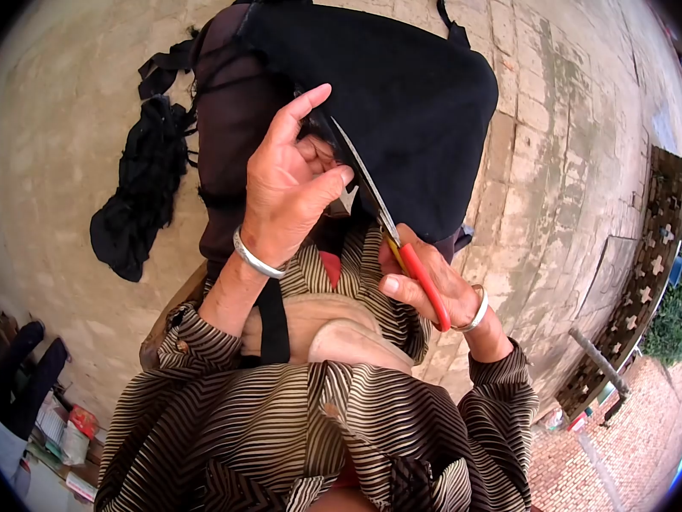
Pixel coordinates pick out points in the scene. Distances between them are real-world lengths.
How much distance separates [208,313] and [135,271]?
2.345ft

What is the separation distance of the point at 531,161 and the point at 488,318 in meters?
0.860

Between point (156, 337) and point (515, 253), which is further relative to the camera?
point (515, 253)

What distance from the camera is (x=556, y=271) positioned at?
99.3 centimetres

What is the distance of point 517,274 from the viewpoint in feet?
3.166

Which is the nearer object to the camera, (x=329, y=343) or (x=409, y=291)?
(x=409, y=291)

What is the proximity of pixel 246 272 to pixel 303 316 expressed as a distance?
0.320 feet

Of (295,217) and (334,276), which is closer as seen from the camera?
(295,217)

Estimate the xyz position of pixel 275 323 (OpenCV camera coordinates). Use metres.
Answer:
(-0.072, 0.075, 0.277)

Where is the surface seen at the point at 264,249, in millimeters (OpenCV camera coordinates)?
(-57, -5, 192)

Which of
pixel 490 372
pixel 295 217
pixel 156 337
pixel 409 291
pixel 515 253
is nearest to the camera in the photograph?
pixel 295 217

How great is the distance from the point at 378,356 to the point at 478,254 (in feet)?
2.498

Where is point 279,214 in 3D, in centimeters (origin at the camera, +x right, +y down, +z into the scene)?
(-4.4, -3.0, 18.4)

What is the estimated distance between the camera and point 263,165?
0.173 metres

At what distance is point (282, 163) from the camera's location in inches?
7.10

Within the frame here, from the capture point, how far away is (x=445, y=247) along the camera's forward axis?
0.331m

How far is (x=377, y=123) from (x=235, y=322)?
0.747 feet

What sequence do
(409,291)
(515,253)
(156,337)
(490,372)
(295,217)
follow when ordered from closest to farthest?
(295,217), (409,291), (156,337), (490,372), (515,253)

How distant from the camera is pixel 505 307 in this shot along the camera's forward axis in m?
1.053

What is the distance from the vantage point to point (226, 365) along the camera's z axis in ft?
0.800

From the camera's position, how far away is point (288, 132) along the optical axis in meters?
0.175

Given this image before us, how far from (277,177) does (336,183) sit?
4.6 centimetres

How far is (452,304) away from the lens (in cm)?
22.4
